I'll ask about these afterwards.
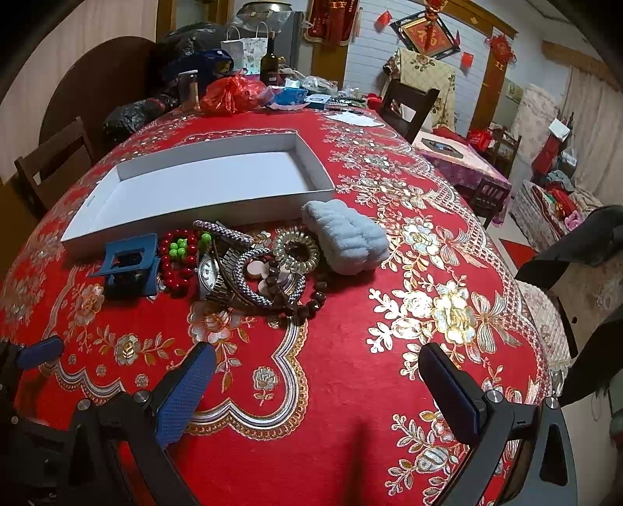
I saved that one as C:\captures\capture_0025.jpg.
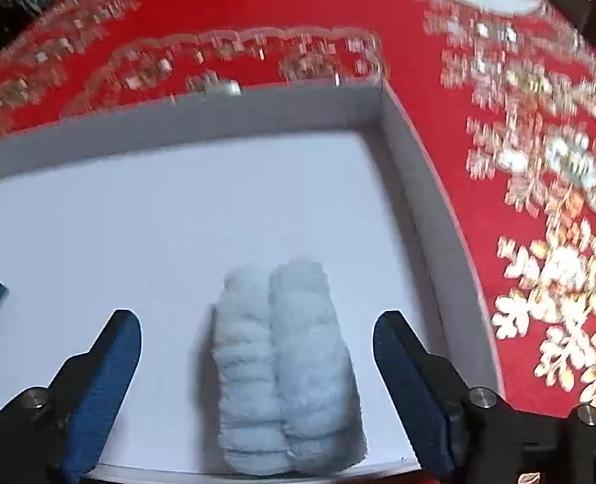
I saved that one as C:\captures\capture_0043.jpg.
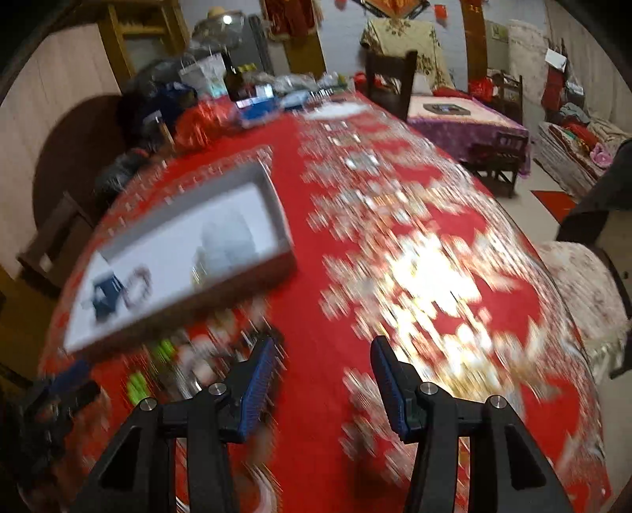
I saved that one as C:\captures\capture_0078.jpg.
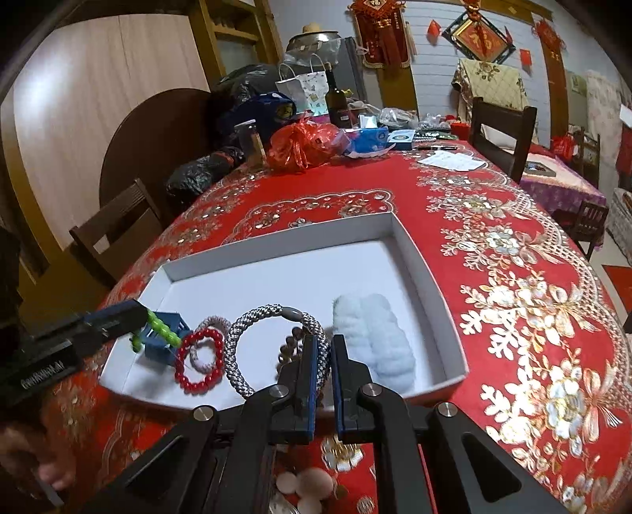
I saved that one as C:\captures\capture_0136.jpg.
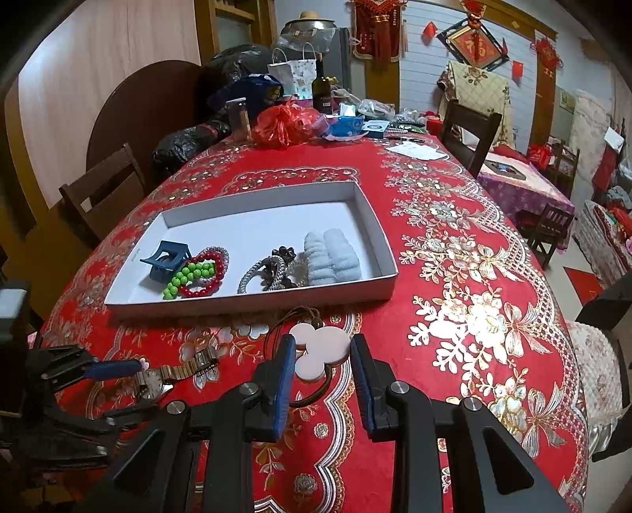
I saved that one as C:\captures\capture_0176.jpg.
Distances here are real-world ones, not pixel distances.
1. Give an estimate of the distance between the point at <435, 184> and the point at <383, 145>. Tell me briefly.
About 28.4cm, straight-line.
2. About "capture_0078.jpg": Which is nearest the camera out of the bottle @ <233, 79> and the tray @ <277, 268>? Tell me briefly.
The tray is the nearer one.
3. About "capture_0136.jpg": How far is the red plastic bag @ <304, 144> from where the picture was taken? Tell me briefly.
About 57.8cm.
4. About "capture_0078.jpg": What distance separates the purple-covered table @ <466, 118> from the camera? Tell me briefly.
It's 120.3cm away.
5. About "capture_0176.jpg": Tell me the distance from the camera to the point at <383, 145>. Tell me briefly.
Around 61.0cm.
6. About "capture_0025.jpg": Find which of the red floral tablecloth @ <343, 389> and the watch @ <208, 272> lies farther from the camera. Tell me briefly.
It would be the watch.
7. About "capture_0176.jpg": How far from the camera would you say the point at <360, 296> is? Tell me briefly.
Maybe 22.2cm.
